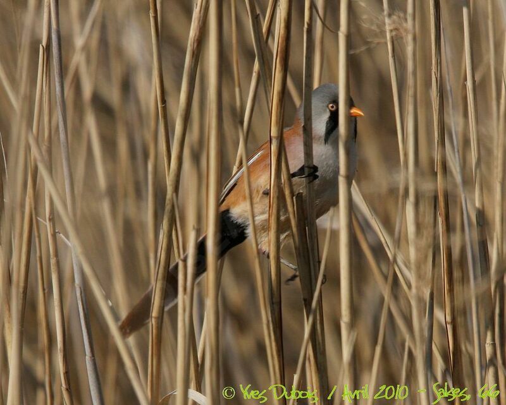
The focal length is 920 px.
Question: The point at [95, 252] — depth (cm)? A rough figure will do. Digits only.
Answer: 54

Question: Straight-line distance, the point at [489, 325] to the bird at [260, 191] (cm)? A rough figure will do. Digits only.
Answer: 12

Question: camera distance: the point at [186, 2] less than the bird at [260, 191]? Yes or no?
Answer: no

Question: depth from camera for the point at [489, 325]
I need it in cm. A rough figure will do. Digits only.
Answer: 37

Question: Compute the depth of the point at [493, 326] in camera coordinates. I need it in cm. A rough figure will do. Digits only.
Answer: 37

